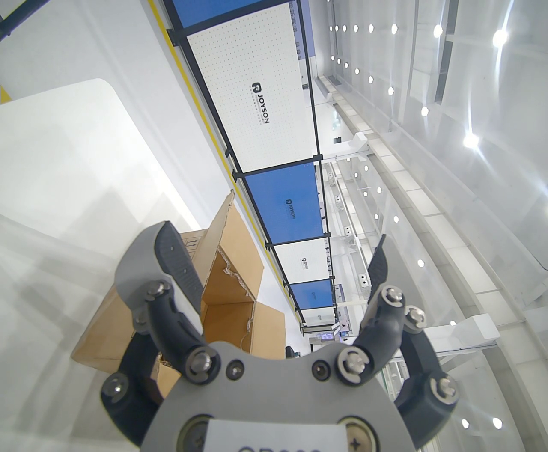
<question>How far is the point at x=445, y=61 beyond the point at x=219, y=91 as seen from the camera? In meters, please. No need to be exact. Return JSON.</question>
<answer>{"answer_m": 1.8}</answer>
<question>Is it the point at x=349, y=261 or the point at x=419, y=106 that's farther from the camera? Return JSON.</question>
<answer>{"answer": "point at x=349, y=261"}</answer>
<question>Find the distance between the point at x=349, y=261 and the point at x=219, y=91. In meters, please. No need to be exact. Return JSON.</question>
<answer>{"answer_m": 5.7}</answer>
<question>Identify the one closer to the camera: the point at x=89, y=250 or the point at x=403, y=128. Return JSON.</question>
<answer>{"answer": "point at x=89, y=250"}</answer>
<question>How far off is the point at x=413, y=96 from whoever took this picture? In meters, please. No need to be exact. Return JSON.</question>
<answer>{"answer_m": 5.0}</answer>
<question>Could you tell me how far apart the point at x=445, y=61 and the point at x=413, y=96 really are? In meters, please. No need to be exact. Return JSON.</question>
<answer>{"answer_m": 1.2}</answer>
